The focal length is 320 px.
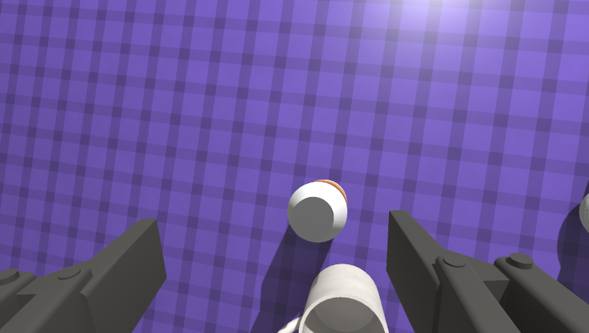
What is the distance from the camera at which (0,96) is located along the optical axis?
0.420 m

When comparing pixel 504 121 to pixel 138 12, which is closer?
pixel 504 121

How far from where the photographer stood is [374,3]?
344 mm

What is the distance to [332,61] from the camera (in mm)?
350

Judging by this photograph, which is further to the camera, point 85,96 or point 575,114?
point 85,96

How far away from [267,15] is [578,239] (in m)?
0.394

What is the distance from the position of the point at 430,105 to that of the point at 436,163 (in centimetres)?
6.0

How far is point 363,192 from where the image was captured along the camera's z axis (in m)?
0.343

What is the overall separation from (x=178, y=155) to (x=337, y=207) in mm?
220

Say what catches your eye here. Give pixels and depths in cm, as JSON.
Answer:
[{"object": "bottle", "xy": [317, 211], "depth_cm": 22.3}, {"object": "mug", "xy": [341, 308], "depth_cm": 34.1}]

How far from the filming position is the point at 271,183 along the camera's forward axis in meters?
0.359

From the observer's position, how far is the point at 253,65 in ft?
1.196

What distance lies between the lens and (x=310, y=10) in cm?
35.5

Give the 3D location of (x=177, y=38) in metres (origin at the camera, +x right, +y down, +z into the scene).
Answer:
(-0.139, -0.153, 0.380)

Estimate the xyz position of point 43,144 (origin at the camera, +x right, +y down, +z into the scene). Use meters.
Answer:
(-0.321, -0.028, 0.408)

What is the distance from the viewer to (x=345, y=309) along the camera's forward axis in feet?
1.116

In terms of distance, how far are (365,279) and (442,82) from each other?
21.6 cm

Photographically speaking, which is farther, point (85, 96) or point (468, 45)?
point (85, 96)
